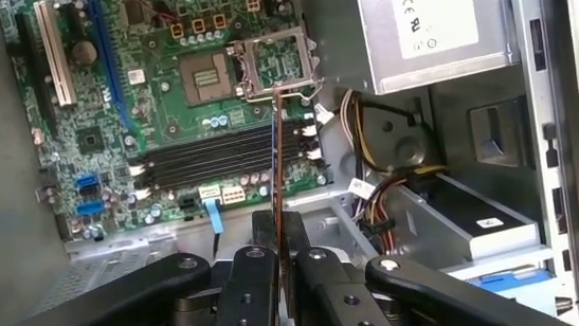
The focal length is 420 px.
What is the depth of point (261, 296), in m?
0.091
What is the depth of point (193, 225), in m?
0.391
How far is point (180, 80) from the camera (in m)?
0.359
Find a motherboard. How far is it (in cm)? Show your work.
Location: (151, 64)
Opposite edges: (26, 109), (313, 44)
Size in the image = √((313 − 26)² + (109 − 44)²) = 294 px
True size ≈ 24.9 cm
Distance = focal length × true size ÷ size in the image = 420 × 24.9 ÷ 294 = 35.6 cm
